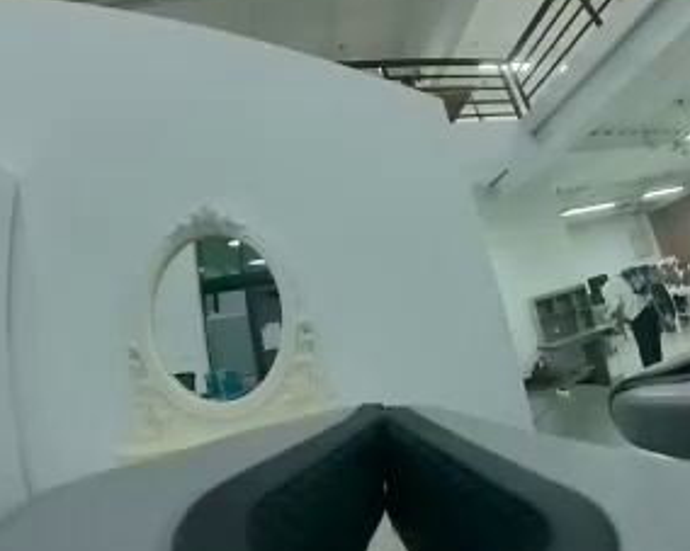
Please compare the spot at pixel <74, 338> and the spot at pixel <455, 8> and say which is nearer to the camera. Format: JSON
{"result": "spot at pixel <74, 338>"}
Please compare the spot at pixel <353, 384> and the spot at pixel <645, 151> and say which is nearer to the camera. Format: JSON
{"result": "spot at pixel <353, 384>"}
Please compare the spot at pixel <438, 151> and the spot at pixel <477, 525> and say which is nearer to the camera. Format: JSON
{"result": "spot at pixel <477, 525>"}
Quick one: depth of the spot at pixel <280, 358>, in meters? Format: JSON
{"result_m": 1.166}
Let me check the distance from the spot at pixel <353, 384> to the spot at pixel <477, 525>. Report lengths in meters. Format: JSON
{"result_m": 1.157}
